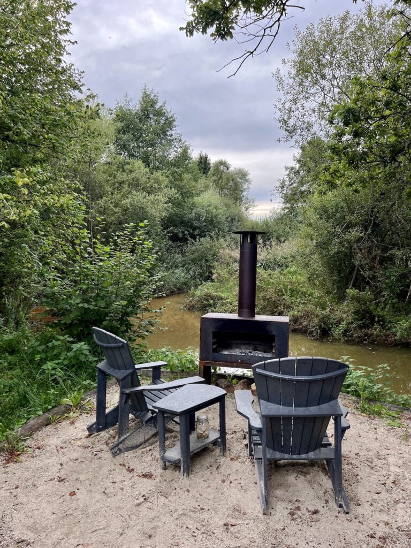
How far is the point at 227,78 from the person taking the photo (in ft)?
11.1

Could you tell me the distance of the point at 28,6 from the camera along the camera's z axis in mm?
5207

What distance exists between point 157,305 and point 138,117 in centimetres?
1159

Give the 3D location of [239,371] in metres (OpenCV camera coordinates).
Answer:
(0.44, 1.26, 4.60)

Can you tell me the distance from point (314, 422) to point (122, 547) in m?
1.21

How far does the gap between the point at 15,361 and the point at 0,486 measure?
2.25m

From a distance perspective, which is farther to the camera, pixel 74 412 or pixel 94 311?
pixel 94 311

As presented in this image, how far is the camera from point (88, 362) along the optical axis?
13.7 ft

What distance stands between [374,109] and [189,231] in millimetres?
11731

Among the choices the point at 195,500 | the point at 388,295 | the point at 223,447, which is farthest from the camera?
the point at 388,295

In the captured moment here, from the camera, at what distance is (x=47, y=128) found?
5141 millimetres

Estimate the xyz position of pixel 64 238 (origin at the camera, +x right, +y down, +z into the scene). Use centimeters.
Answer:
(-237, -59, 596)

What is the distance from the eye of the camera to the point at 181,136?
775 inches

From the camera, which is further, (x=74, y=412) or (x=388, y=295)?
(x=388, y=295)

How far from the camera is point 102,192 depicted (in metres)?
12.9

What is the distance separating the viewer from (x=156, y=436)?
9.24 feet

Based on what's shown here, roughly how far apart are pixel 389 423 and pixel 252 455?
4.88 feet

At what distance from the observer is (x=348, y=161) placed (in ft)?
16.5

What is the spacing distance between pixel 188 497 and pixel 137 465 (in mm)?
510

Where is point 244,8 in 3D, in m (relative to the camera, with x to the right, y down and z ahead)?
(0.38, -2.59, 3.45)

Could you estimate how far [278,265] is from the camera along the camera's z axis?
12391 millimetres

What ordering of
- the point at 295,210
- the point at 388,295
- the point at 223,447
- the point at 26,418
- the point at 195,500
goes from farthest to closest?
the point at 295,210 → the point at 388,295 → the point at 26,418 → the point at 223,447 → the point at 195,500

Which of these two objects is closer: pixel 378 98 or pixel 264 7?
pixel 264 7
